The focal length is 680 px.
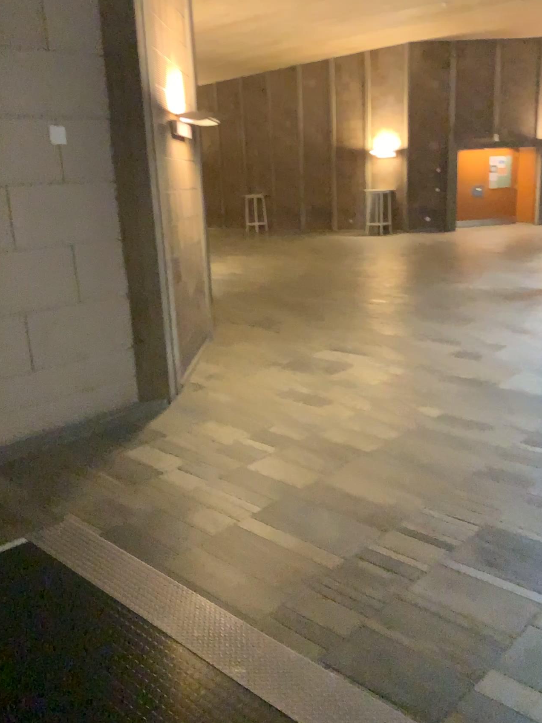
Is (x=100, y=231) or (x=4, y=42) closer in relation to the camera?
(x=4, y=42)

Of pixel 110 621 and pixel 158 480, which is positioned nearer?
pixel 110 621

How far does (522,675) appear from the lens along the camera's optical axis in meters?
2.24

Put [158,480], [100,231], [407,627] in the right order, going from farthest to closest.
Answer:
[100,231] > [158,480] > [407,627]

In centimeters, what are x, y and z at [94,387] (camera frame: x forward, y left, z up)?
(486, 127, -19)

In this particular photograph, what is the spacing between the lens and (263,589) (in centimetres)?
275

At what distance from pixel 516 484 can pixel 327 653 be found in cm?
168

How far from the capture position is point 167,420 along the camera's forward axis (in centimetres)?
473

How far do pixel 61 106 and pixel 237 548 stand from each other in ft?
9.95

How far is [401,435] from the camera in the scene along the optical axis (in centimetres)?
430

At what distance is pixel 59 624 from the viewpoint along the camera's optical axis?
2523mm

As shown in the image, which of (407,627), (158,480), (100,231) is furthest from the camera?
(100,231)

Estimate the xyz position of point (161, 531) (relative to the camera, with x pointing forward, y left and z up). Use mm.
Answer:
(3239, 525, -815)

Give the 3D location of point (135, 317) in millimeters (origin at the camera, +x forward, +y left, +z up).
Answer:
(4969, 996, 323)

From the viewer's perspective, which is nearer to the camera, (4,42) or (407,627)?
(407,627)

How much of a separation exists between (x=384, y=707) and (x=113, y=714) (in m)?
0.84

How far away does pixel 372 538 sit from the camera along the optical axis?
3122 mm

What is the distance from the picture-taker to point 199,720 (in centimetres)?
206

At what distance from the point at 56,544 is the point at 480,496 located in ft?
6.89

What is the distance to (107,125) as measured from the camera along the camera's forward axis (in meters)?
4.61

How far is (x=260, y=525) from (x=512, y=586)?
116 cm

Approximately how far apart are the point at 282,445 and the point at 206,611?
1.71 meters

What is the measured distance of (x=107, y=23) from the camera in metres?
4.44
